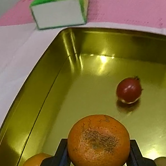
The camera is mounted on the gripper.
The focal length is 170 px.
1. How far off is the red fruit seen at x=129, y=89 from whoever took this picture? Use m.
Approximately 0.175 m.
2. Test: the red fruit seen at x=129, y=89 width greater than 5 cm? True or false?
false
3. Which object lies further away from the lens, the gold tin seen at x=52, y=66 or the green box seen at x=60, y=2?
The green box is the farther one.
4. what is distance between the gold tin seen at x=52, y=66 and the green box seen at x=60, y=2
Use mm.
Somewhere around 138 mm.
